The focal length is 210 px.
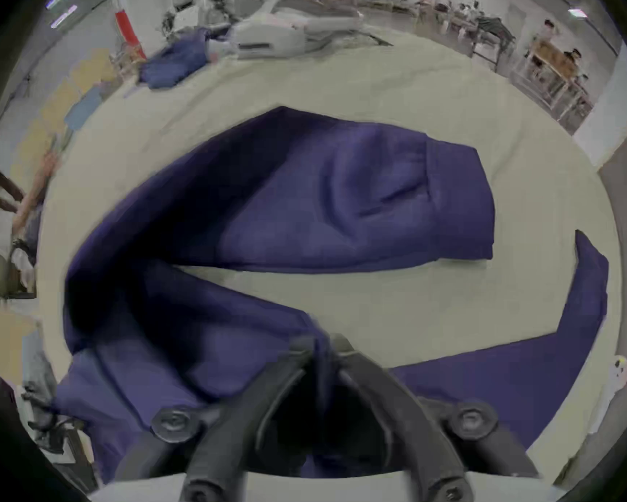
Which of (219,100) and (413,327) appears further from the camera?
(219,100)

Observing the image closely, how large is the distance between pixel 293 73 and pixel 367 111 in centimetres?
15.8

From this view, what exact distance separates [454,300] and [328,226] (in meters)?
0.106

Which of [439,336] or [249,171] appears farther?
[249,171]

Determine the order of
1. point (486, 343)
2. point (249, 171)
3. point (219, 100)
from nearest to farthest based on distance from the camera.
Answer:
point (486, 343), point (249, 171), point (219, 100)

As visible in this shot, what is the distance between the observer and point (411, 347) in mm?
117

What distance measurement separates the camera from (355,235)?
12.9cm

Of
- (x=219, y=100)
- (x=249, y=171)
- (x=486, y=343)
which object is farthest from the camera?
(x=219, y=100)

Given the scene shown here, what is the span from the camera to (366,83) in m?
0.221

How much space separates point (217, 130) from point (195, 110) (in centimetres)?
10.2

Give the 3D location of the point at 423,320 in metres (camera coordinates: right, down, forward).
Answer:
(0.073, 0.047, 0.121)

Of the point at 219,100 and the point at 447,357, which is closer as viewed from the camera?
the point at 447,357

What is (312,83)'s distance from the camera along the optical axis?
0.746 feet

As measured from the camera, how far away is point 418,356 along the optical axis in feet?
0.374

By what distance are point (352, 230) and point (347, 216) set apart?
10 millimetres

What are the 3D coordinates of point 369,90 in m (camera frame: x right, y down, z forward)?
(0.072, -0.212, 0.212)

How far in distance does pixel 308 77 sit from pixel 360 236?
274 millimetres

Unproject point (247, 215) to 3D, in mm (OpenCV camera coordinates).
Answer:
(-51, -27, 154)

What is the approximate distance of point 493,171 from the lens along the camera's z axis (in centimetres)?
15.6

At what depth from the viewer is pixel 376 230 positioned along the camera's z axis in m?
0.126

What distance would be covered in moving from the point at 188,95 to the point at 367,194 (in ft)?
1.309

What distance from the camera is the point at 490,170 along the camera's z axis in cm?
15.6

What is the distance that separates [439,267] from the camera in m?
0.132
